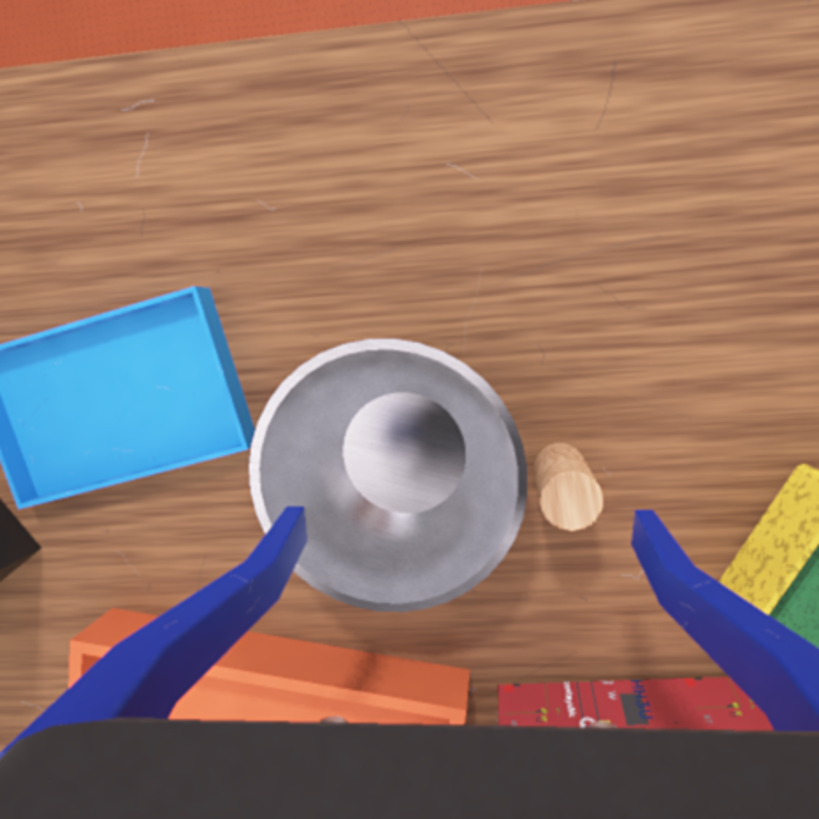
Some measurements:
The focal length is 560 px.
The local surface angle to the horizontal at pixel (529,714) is 74 degrees.
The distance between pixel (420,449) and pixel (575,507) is 6.3cm.
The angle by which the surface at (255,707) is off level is 0 degrees.
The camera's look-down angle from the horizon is 76 degrees.
